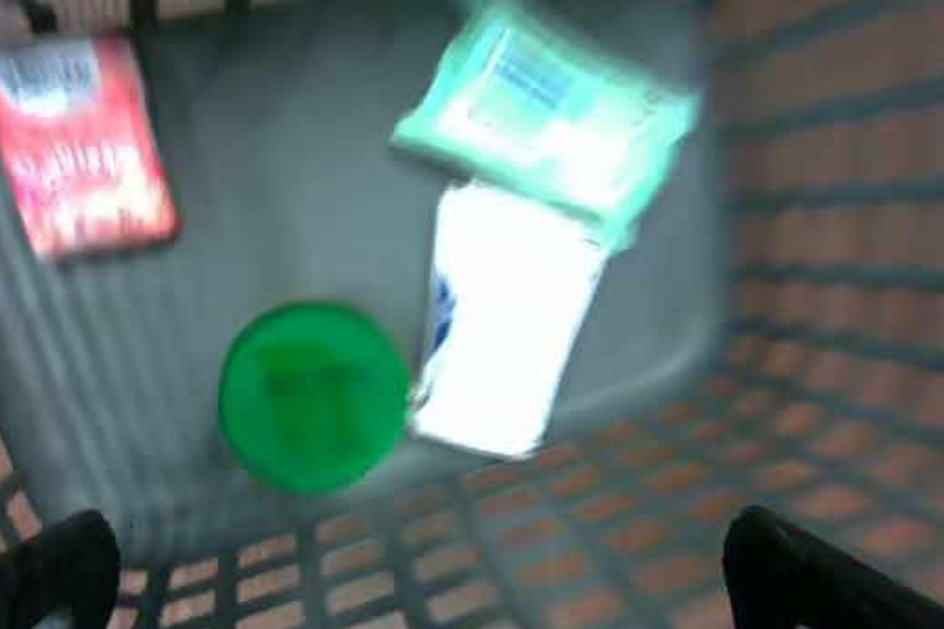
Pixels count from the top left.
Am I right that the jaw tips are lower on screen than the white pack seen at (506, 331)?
yes

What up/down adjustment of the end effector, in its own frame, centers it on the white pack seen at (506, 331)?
down: 0.056 m

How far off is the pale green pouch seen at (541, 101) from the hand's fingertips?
0.240 m

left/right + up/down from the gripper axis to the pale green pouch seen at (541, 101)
right: 0.056 m and up: 0.046 m

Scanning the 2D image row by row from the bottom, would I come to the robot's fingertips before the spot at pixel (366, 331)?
yes

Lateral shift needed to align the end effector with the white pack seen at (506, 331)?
right: 0.041 m

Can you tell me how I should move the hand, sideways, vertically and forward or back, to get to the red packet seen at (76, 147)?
left: 0.134 m, up: 0.036 m and forward: 0.165 m

